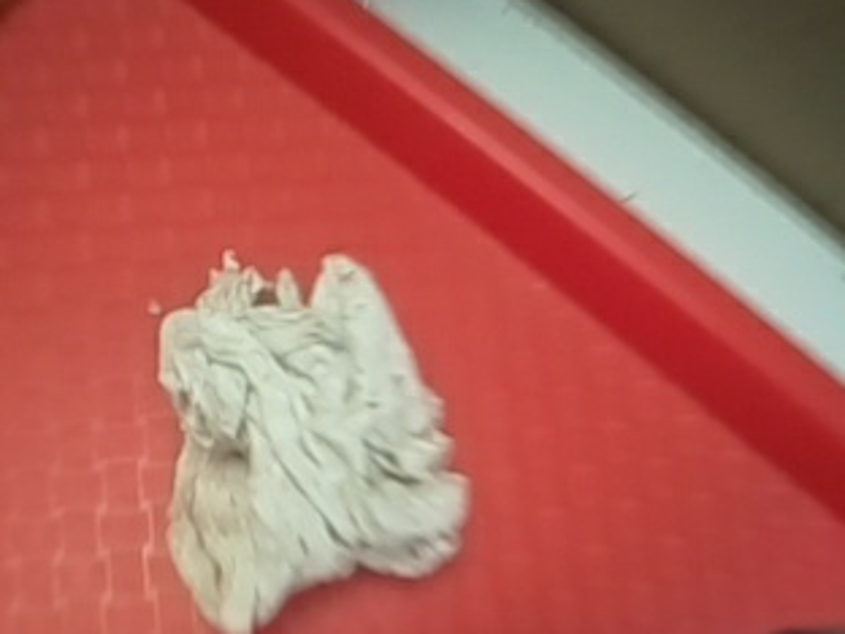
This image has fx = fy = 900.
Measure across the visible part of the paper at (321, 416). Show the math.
Physical span ≈ 4.6 cm
Opposite edges: (177, 466), (423, 381)
Span in the image = √((423 − 177)² + (466 − 381)²) = 260 px
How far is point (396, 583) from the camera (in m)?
0.171
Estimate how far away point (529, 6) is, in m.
0.205
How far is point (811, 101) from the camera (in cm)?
18.4
